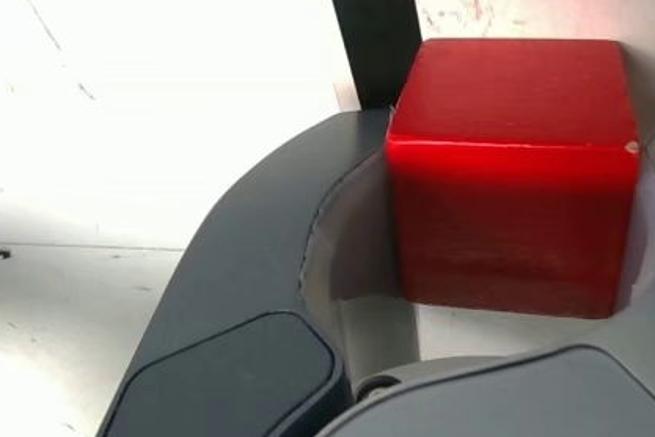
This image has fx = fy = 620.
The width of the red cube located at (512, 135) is 39 mm.
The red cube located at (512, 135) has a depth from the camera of 98 mm.
